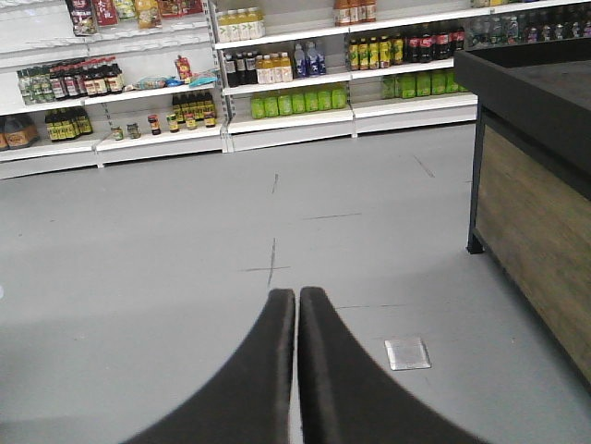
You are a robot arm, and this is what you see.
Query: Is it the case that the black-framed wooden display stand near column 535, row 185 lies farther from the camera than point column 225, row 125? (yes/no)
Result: No.
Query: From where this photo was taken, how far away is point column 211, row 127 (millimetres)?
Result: 3396
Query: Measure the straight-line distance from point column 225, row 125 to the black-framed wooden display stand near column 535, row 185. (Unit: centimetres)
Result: 252.2
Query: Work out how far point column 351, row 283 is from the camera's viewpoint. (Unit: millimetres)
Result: 1716
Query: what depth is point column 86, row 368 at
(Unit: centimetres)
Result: 148.1
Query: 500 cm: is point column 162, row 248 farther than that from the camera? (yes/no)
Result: No.
